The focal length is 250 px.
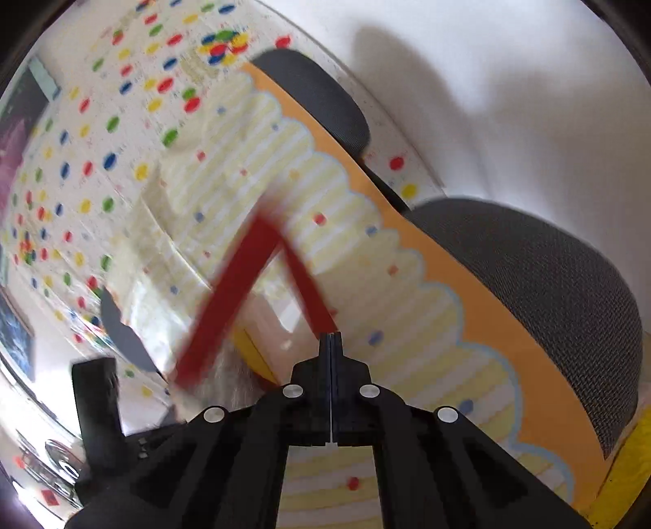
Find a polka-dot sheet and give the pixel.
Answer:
(101, 142)

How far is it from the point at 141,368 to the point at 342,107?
72.0 cm

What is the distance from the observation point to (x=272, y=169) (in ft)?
1.042

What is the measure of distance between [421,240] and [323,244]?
145mm

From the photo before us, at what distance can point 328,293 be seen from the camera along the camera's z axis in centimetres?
29.9

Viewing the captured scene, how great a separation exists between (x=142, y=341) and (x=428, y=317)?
22.71 inches

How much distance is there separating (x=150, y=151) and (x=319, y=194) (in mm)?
522

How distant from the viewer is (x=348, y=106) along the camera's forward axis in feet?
0.929

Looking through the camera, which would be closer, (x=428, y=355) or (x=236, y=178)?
(x=428, y=355)

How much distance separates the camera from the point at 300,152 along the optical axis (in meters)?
0.306

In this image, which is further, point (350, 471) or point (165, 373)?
point (165, 373)

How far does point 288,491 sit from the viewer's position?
0.394ft

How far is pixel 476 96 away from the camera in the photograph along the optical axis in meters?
0.309

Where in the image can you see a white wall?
[509,81]

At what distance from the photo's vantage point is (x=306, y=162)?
30.9 cm

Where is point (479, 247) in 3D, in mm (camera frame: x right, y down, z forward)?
(111, -14, 157)

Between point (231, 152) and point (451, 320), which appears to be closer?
point (451, 320)

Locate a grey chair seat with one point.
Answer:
[550,285]

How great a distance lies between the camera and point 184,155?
0.325m

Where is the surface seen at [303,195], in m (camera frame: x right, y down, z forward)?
(-0.029, -0.091, 0.323)
